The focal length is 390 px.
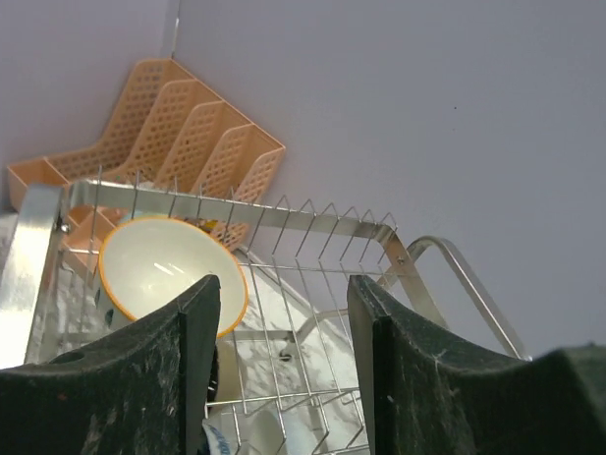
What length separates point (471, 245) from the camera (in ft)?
2.042

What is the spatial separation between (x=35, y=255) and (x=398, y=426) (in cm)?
22.4

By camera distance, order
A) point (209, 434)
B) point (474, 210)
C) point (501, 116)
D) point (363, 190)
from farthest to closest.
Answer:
point (363, 190) > point (474, 210) > point (501, 116) > point (209, 434)

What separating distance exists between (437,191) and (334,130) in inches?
8.05

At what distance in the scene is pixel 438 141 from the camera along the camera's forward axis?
593 millimetres

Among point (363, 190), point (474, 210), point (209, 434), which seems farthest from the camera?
point (363, 190)

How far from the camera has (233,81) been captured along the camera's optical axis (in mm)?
752

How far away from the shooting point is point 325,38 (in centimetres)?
62.8

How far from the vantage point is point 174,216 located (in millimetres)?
376

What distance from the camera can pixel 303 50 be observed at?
654 millimetres

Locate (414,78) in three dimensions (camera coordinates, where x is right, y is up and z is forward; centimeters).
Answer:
(16.7, 22.3, 57.7)

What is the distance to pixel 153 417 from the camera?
0.077m

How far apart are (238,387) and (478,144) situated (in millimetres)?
490

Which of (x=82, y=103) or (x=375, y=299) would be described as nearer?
(x=375, y=299)

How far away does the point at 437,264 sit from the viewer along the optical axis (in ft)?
2.186

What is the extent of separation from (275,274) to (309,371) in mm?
235

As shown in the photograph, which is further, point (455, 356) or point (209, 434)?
point (209, 434)

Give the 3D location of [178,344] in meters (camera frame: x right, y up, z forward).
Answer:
(-0.030, -0.028, 0.093)

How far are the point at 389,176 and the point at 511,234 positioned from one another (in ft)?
0.684

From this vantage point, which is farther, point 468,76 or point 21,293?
point 468,76

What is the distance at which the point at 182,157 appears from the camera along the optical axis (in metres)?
0.777

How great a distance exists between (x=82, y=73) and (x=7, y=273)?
610 millimetres

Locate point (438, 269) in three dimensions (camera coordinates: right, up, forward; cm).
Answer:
(23.5, -7.3, 66.8)
